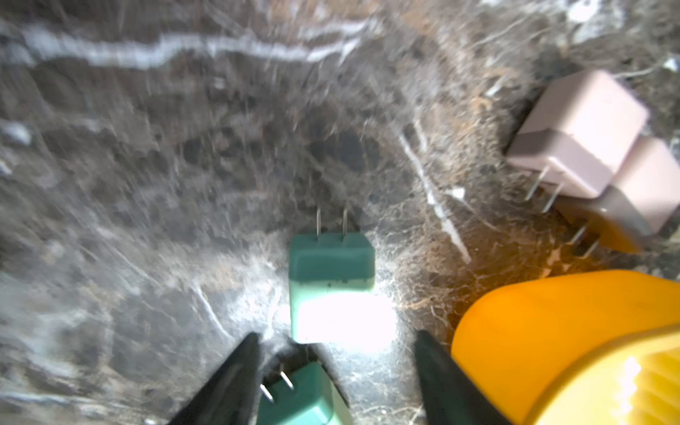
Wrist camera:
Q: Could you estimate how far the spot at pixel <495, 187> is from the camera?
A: 0.138 metres.
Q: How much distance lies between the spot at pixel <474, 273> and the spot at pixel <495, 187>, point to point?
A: 0.050 metres.
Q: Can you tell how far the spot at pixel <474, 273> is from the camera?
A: 0.146 metres.
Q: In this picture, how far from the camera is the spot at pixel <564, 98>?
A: 0.112 metres.
